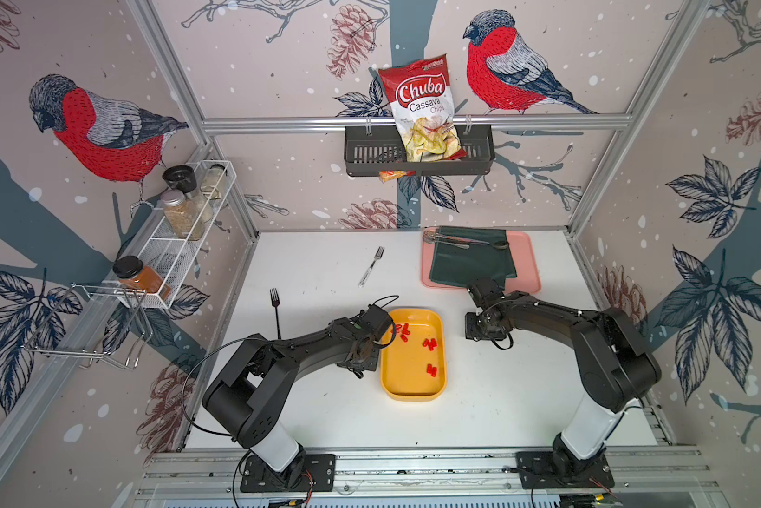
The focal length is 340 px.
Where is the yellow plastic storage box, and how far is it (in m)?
(414, 366), 0.897 m
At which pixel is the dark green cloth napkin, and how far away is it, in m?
(452, 264), 1.128 m
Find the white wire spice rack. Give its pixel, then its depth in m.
(179, 230), 0.750 m
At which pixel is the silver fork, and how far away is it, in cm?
(381, 250), 116.2 cm
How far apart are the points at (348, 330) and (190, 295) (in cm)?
54.7
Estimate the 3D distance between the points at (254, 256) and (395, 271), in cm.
49.7
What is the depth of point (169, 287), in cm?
68.6
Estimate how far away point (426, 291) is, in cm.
106.9
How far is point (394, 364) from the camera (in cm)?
90.6
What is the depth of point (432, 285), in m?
1.071
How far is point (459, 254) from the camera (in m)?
1.161
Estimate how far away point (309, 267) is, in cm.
112.0
